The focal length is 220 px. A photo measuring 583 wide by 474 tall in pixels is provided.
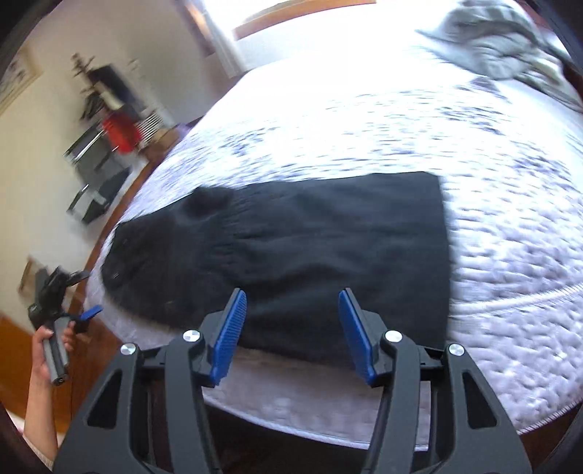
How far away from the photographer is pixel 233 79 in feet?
5.66

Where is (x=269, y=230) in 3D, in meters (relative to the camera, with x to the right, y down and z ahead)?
(-0.028, -0.010, 0.267)

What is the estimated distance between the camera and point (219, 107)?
3.230ft

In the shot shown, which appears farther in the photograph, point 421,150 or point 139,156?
point 139,156

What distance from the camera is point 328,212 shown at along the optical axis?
24.3cm

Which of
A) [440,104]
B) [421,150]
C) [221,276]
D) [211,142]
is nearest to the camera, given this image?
[221,276]

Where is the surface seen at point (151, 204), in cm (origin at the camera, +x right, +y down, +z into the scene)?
(-43.3, -10.6, 58.1)

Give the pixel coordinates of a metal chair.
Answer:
[94,182]

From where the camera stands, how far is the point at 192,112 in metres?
2.12

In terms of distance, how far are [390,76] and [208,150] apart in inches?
27.02

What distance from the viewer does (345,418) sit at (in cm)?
16.7

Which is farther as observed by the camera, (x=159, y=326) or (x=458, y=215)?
(x=159, y=326)

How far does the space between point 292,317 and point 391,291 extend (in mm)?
100

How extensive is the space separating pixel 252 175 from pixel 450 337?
1.444 feet

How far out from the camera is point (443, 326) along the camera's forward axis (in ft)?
0.55

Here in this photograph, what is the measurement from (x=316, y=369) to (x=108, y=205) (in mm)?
1879

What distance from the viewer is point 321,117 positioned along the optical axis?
1.740 ft

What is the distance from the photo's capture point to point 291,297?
0.710ft
